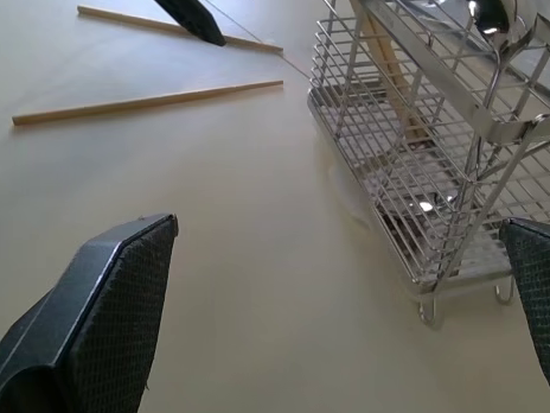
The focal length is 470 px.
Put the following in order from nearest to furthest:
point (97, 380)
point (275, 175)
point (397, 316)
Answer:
point (97, 380)
point (397, 316)
point (275, 175)

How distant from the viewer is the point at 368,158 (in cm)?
37.8

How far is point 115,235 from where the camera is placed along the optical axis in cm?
8.3

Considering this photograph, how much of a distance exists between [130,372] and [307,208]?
10.56 inches

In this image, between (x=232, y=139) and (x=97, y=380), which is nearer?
(x=97, y=380)

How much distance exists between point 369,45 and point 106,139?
0.218 m

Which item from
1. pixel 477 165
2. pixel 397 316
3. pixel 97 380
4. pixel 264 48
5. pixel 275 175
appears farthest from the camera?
pixel 264 48

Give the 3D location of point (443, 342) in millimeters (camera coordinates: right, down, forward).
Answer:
(95, 77, 265)

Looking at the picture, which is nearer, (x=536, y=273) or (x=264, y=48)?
(x=536, y=273)

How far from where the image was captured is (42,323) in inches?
2.42

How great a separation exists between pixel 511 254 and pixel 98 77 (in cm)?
42.0

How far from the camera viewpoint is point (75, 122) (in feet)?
1.274

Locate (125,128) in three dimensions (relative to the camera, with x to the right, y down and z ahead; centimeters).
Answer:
(-12.6, -6.5, 38.8)

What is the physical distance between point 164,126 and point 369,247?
0.199m

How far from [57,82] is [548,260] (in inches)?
17.33

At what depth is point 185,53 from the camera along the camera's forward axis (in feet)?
1.559

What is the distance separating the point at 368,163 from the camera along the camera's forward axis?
374 millimetres

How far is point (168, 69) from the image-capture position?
0.452 meters

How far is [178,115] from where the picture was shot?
404 mm

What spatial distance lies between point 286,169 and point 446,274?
0.483 feet

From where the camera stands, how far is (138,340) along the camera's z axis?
7.8 centimetres

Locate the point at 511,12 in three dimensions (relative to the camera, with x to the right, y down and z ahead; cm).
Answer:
(11.5, -9.4, 22.5)
